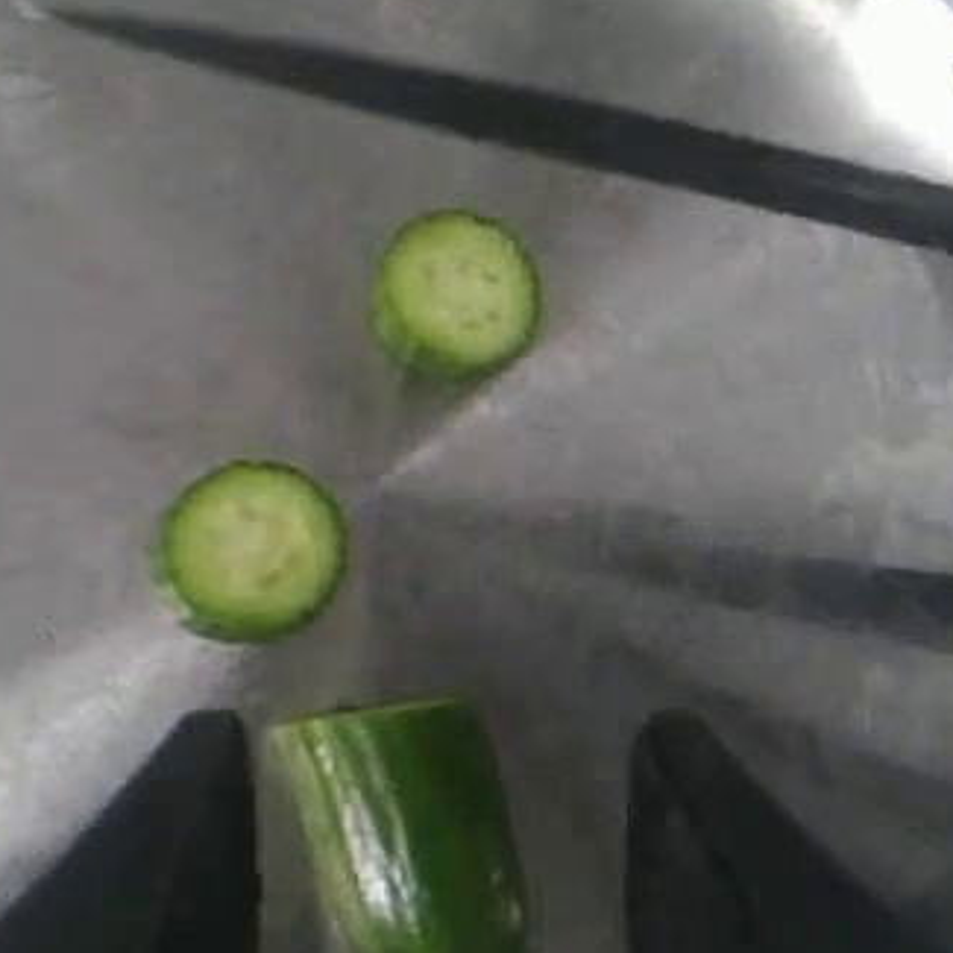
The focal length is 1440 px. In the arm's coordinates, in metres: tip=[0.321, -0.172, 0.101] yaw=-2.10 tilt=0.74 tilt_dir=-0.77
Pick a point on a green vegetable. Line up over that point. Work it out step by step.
Green vegetable: pixel (394, 784)
Where the gripper would land: (344, 862)
Error right in the picture ≈ 0.005 m
Error up in the picture ≈ 0.009 m
Picture right, in the arm's axes = (cos(yaw), sin(yaw)) = (cos(-2.10), sin(-2.10)) = (-0.505, -0.863)
Picture up, in the arm's axes = (-sin(yaw), cos(yaw)) = (0.863, -0.505)
Move = error right × picture right + error up × picture up = 0.005 × (-0.505, -0.863) + 0.009 × (0.863, -0.505) = (0.005, -0.009) m
Goal = tip + move = (0.321, -0.172) + (0.005, -0.009) = (0.326, -0.181) m
Distance to move = √(0.005² + (-0.009)²) = 0.010 m
Lined up already (within 0.02 m)? 0.010 < 0.02, so yes
